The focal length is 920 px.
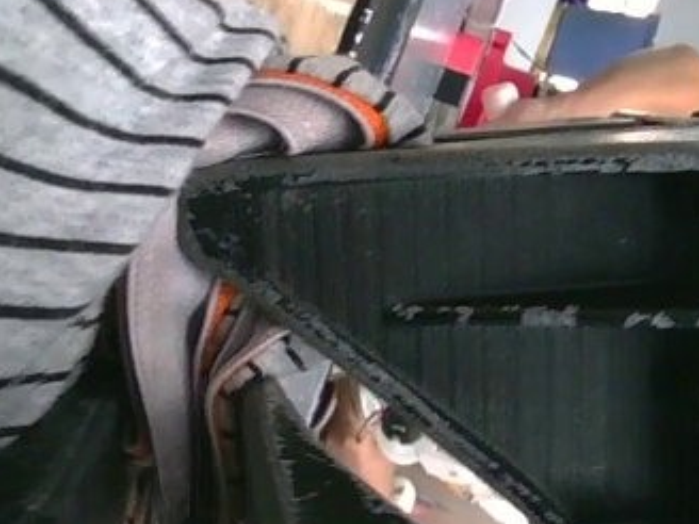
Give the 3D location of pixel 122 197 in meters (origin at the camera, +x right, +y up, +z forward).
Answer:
(-0.027, 0.008, 0.107)

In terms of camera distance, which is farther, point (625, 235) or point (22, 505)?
point (625, 235)

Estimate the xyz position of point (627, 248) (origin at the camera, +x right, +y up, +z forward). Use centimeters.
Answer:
(3.8, 0.2, 13.5)

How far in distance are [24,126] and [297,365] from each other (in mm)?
71

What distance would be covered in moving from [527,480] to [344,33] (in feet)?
0.64

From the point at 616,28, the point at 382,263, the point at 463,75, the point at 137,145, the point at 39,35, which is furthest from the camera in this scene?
the point at 616,28

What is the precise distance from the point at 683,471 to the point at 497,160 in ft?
0.18

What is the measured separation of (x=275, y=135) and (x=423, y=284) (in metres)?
0.03

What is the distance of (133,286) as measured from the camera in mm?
119

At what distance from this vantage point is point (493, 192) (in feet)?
0.43

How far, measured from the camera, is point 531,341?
13.6 cm

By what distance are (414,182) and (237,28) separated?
0.105 ft

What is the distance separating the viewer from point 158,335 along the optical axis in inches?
4.93

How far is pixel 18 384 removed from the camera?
4.08 inches

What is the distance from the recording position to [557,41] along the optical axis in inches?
102.04

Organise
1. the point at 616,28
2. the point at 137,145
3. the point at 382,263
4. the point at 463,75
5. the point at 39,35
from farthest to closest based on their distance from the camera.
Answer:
the point at 616,28 → the point at 463,75 → the point at 382,263 → the point at 137,145 → the point at 39,35

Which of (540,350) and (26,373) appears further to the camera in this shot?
(540,350)

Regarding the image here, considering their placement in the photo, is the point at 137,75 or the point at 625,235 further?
the point at 625,235

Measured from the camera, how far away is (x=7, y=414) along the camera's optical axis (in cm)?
10.4

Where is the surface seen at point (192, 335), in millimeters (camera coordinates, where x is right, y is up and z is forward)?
(-23, -11, 132)

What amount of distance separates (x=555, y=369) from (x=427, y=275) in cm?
2.4

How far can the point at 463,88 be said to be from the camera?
82.4cm

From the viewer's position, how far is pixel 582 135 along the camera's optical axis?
0.14m
